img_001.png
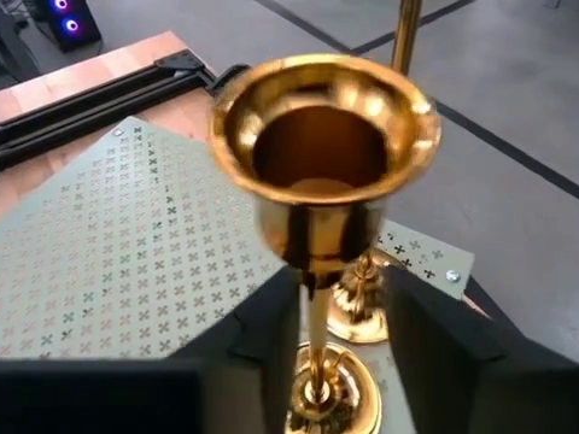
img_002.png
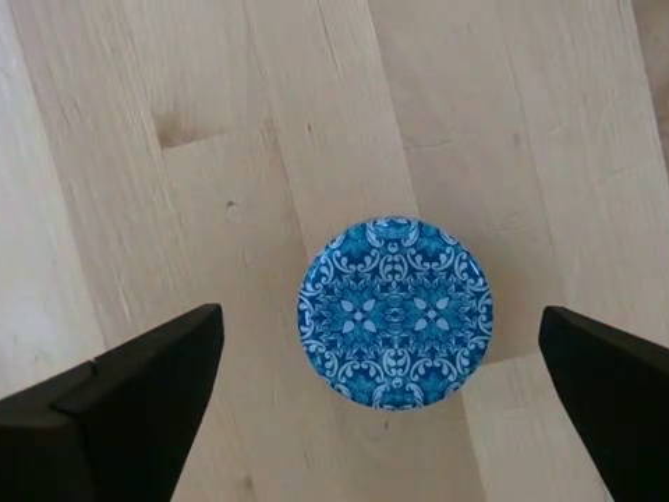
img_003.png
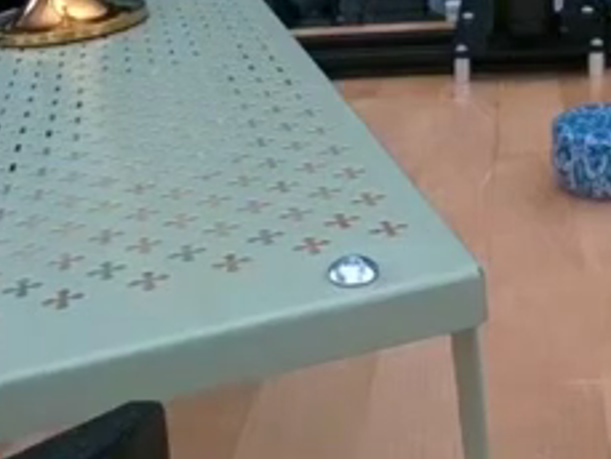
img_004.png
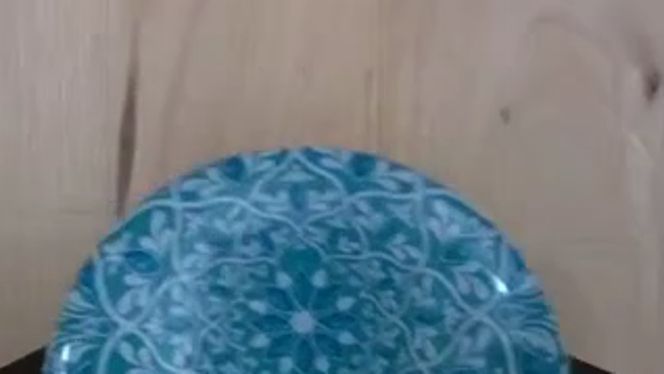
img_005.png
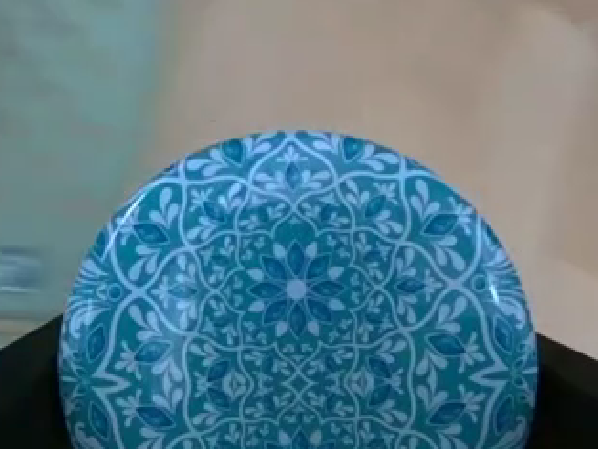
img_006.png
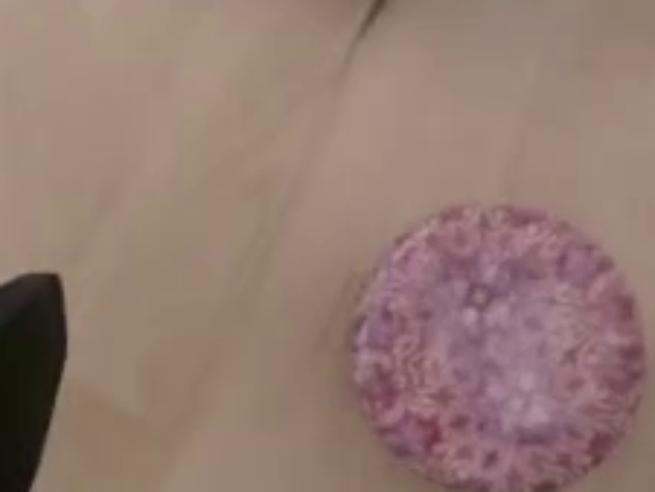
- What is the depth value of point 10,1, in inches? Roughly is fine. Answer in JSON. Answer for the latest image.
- {"result_in": 10}
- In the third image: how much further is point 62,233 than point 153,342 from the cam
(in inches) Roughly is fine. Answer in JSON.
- {"result_in": 2}
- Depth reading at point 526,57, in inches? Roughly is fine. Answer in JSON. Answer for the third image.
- {"result_in": 28}
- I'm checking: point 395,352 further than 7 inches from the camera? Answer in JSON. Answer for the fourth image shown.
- {"result": false}
